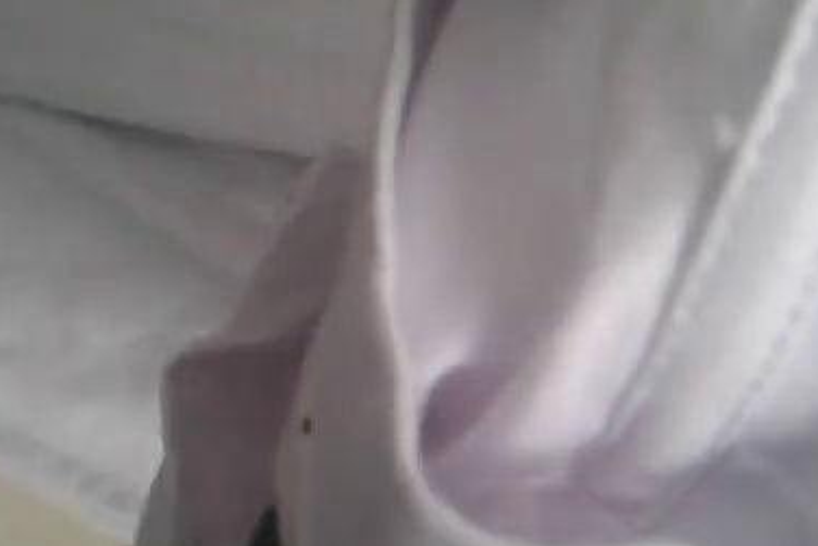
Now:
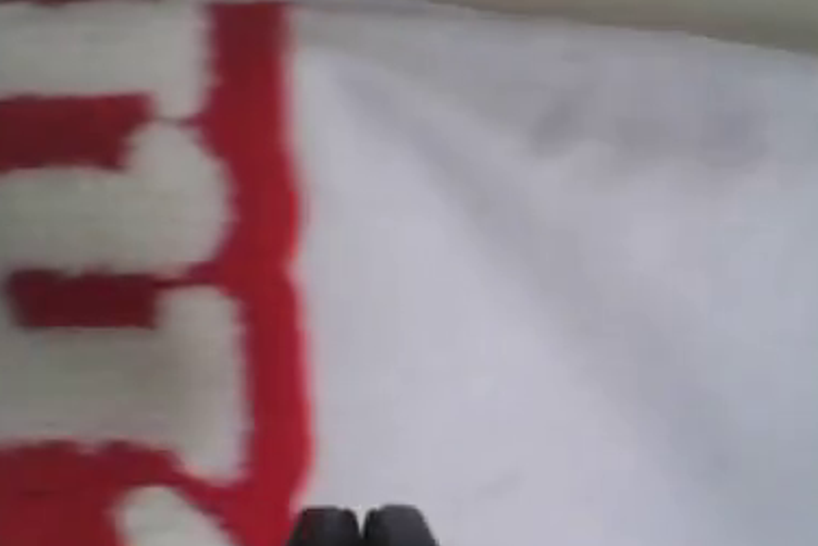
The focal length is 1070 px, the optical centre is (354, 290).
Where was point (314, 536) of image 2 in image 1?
on the gripper
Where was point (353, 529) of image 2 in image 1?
on the gripper
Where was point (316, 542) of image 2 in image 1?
on the gripper
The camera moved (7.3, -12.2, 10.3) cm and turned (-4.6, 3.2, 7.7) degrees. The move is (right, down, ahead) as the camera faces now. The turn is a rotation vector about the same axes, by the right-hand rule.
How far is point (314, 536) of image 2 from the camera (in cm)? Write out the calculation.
Match in image 1: it moves with the camera, so can't triangulate
Depth ≈ 10.7 cm
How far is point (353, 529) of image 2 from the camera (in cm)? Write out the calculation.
Match in image 1: it moves with the camera, so can't triangulate
Depth ≈ 10.9 cm
